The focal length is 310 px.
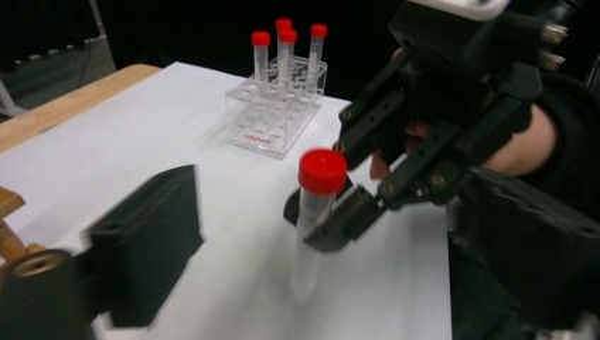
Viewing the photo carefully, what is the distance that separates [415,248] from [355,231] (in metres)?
0.174

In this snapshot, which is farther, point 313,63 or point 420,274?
point 313,63

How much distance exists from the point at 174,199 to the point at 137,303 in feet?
0.084

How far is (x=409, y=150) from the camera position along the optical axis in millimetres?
202

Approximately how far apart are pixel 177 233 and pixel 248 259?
0.205 metres

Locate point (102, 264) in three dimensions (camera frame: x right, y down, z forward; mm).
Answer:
(-41, 20, 64)

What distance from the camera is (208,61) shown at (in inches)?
53.35

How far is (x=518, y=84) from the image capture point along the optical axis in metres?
0.140

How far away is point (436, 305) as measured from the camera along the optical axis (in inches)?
10.05

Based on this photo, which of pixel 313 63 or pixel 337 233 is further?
pixel 313 63

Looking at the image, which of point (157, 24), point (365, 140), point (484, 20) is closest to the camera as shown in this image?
point (484, 20)

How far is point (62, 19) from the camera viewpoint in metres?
1.992

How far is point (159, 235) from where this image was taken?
74 mm

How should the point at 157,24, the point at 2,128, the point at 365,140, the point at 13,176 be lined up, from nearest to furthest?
the point at 365,140
the point at 13,176
the point at 2,128
the point at 157,24

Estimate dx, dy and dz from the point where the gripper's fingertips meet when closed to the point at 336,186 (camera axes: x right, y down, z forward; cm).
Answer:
(0.6, -0.1, 2.1)

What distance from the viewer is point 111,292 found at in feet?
0.219

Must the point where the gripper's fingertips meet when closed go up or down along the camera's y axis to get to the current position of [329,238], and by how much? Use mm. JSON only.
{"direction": "down", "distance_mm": 26}

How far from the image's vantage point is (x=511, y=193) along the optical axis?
67 millimetres

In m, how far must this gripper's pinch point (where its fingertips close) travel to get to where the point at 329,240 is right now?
0.046

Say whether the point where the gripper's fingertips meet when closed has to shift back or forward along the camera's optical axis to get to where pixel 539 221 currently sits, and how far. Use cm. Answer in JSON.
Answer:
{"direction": "back", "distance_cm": 5.4}

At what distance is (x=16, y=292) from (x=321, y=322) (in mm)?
219

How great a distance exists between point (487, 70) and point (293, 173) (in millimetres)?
263

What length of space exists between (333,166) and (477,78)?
0.072 meters

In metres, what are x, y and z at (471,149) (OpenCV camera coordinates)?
(0.076, -0.009, 0.136)

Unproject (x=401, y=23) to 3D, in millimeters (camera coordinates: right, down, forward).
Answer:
(45, -65, 135)

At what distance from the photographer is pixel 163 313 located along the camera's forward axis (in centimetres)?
23.3

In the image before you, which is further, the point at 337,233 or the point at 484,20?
the point at 337,233
